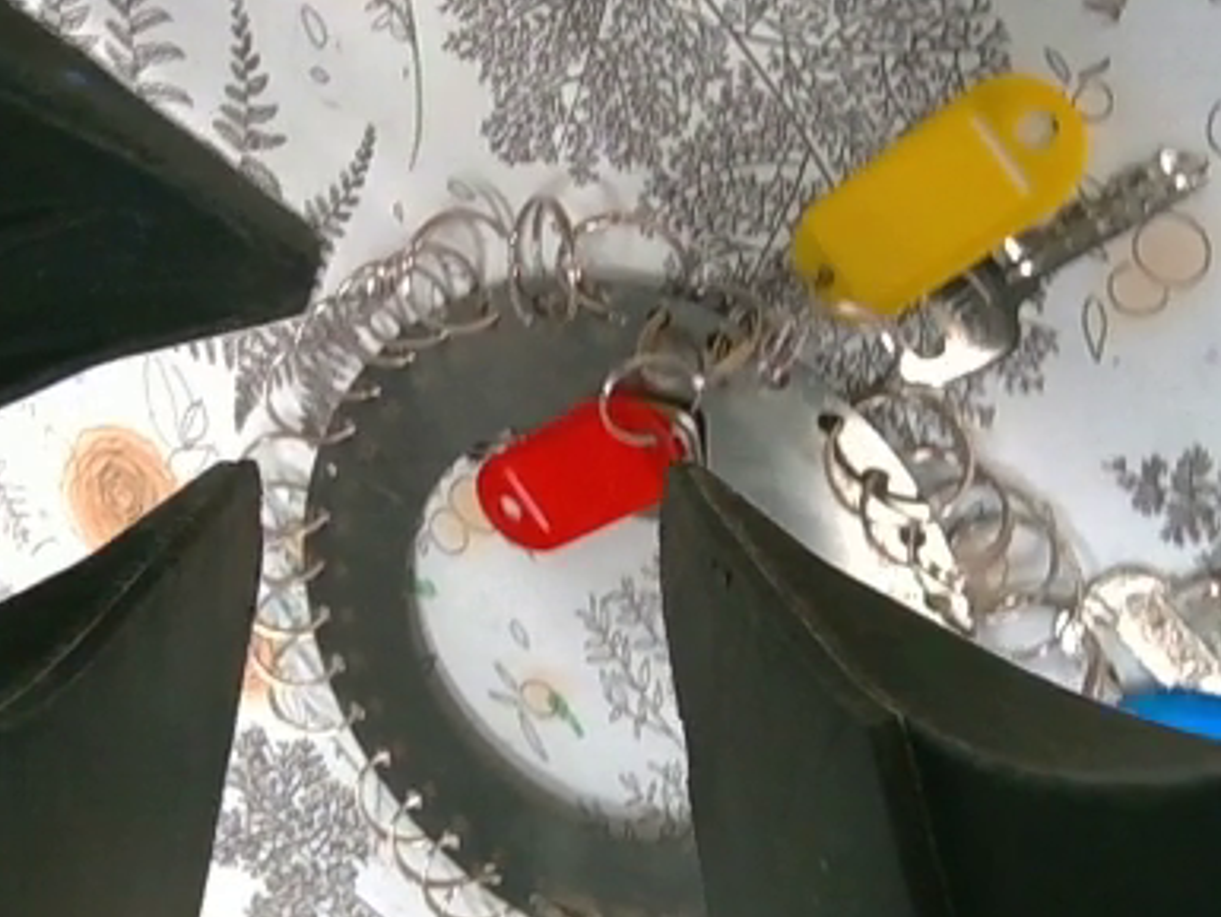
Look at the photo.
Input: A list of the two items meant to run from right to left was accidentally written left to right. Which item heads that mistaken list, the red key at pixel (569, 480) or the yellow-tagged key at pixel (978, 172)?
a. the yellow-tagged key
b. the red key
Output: b. the red key
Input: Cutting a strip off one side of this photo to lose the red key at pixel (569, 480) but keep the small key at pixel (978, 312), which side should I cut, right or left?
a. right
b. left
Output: b. left
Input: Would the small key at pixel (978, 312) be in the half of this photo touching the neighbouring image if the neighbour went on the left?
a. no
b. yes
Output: a. no
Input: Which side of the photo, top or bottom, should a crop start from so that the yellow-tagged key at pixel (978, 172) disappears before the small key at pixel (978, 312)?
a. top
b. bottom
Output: a. top
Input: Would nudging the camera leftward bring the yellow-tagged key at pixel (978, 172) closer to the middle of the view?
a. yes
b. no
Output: b. no
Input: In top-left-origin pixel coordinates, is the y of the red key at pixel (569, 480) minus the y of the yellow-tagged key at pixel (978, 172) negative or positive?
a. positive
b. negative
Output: a. positive
